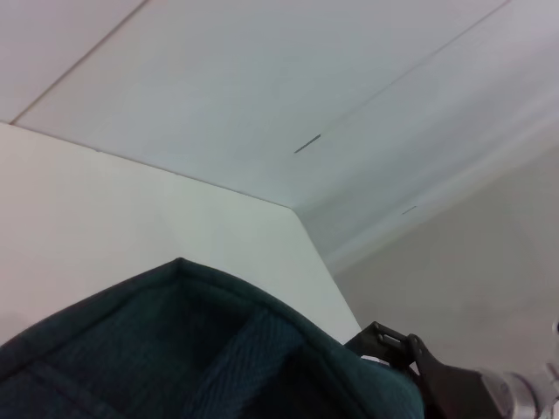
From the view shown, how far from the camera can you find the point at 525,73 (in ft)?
2.725

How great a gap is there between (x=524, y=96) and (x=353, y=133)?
1.249ft

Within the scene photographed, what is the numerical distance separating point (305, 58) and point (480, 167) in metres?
0.860

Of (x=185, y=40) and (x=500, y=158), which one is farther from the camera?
(x=500, y=158)

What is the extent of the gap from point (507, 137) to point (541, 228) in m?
0.421

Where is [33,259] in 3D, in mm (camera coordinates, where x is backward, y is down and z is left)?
(-370, 33, 166)

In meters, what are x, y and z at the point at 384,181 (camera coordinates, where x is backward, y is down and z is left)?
(-1.022, -0.059, -0.212)

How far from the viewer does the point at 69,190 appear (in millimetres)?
446

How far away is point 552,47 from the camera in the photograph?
78.2 centimetres

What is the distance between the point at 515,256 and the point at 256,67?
1.180 metres

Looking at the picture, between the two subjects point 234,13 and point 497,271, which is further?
point 497,271

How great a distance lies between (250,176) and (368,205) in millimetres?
460

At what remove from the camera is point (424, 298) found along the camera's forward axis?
4.961ft

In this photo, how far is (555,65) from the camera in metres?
0.860

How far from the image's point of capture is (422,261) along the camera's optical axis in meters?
1.516

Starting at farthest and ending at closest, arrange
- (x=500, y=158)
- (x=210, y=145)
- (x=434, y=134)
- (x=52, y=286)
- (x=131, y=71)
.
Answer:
1. (x=500, y=158)
2. (x=434, y=134)
3. (x=210, y=145)
4. (x=131, y=71)
5. (x=52, y=286)

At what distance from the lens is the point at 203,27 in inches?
16.61

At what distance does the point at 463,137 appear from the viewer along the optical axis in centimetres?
99.0

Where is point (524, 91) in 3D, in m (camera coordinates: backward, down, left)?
(-0.907, -0.204, -0.422)

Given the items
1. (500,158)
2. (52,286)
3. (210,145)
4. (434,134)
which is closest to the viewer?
(52,286)

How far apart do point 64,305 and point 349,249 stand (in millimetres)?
1107

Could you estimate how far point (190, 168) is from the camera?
633 millimetres

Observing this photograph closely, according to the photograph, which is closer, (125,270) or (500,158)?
(125,270)
